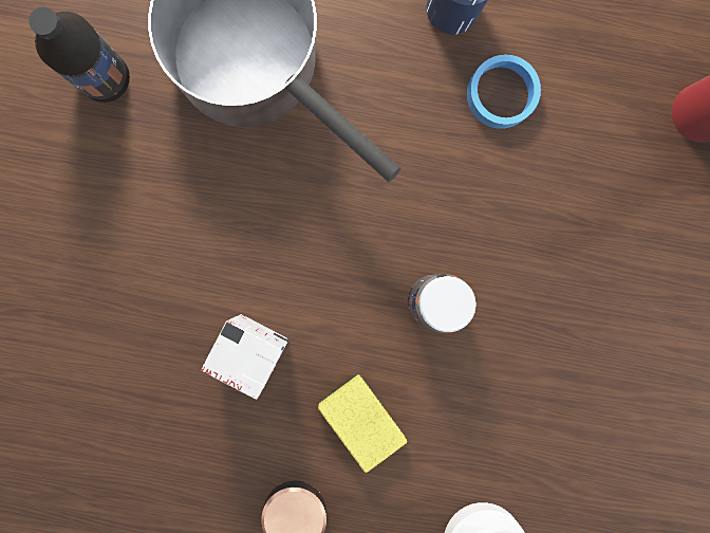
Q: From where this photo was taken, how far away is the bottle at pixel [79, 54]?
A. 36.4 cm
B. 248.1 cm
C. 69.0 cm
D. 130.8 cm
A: C
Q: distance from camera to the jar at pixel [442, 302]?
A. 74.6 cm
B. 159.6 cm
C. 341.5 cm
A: A
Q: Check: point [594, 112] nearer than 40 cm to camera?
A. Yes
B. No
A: B
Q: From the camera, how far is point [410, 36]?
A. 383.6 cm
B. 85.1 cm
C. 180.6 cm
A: B
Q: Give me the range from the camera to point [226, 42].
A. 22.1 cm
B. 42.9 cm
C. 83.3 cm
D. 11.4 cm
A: C
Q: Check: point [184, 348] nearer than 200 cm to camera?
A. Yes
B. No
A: A
